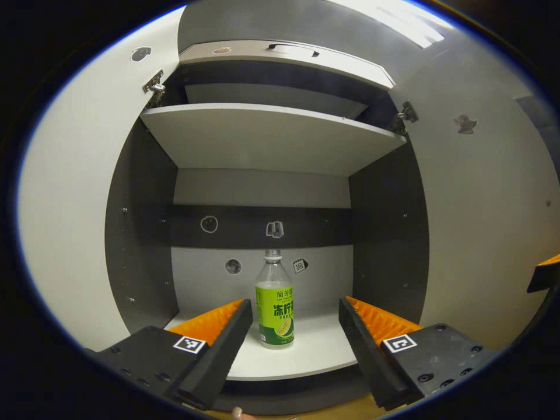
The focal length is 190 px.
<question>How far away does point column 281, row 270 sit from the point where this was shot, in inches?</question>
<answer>11.5in.</answer>
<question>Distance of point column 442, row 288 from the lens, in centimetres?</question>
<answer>18.2cm.</answer>
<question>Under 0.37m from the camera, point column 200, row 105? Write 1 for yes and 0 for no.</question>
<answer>1</answer>
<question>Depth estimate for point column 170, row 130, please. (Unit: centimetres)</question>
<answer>27.6cm.</answer>
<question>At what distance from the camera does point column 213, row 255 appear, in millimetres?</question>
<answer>441mm.</answer>
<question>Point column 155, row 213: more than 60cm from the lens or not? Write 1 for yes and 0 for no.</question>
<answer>0</answer>
